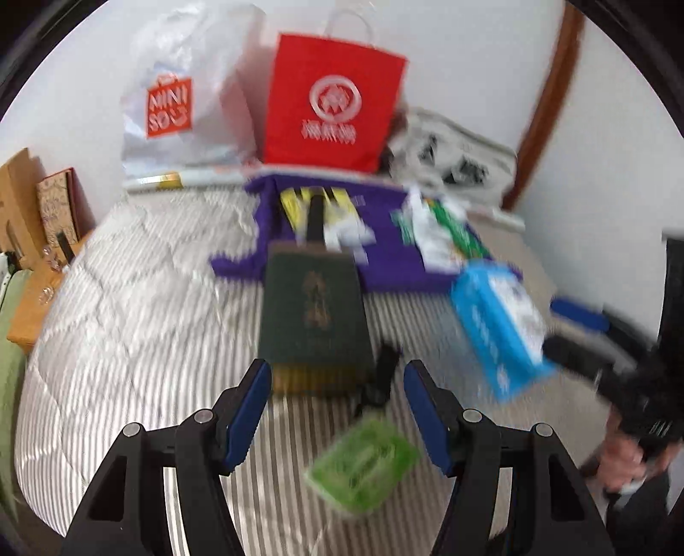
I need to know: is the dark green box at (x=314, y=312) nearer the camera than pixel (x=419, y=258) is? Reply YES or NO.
YES

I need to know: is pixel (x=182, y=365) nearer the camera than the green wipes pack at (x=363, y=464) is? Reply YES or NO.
NO

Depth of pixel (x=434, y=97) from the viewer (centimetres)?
Pixel (x=434, y=97) sits 45.7 cm from the camera.

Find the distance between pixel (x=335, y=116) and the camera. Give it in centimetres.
Pixel (x=335, y=116) is at a depth of 38.4 cm.

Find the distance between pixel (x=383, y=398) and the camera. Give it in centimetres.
The camera is separated from pixel (x=383, y=398) by 21.8 cm.

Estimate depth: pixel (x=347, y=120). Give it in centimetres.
Looking through the camera, pixel (x=347, y=120) is about 39.3 cm away.

